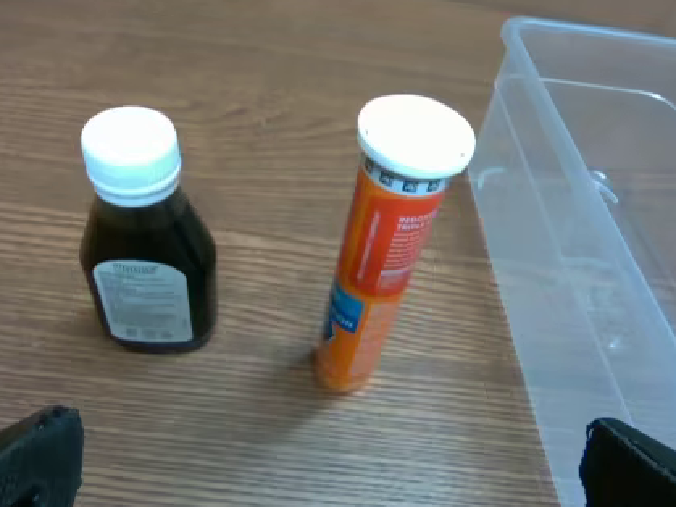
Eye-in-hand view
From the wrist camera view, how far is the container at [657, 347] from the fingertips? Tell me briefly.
0.125 m away.
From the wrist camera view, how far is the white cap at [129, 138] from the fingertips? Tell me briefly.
0.118 m away.
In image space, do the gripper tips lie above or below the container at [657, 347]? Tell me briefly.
In the photo, the gripper tips are below the container at [657, 347].
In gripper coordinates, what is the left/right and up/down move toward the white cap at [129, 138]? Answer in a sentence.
It's 0.063 m left and 0.032 m up.
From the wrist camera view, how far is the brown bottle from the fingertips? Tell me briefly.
0.117 m away.
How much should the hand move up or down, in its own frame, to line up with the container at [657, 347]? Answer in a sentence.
Go 0.027 m down.
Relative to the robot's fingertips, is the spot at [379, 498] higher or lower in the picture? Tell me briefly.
In the picture, the spot at [379, 498] appears lower than the robot's fingertips.
